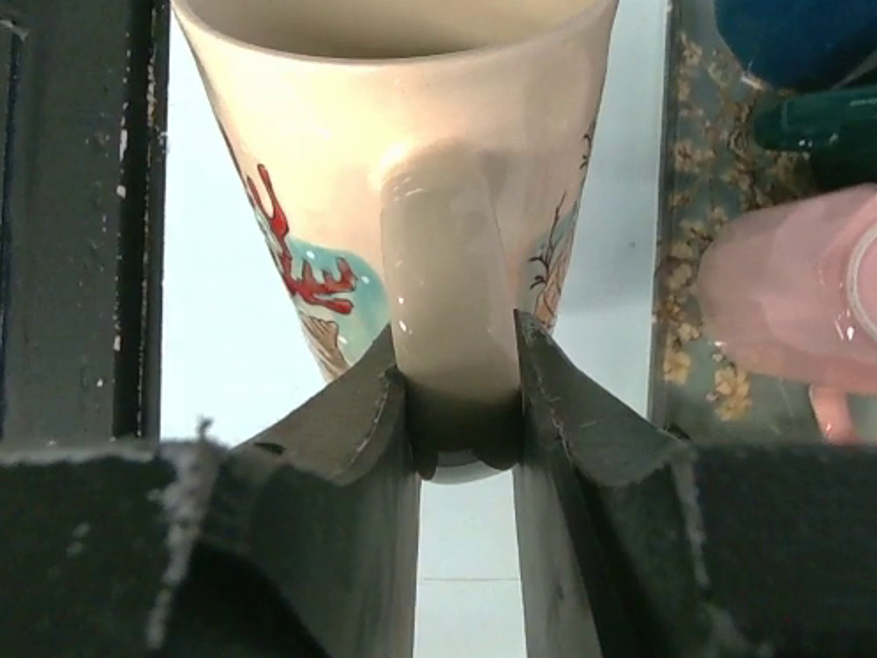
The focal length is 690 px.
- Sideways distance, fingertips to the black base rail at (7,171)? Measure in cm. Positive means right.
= -23.8
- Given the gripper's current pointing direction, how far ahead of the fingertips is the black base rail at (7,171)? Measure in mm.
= 169
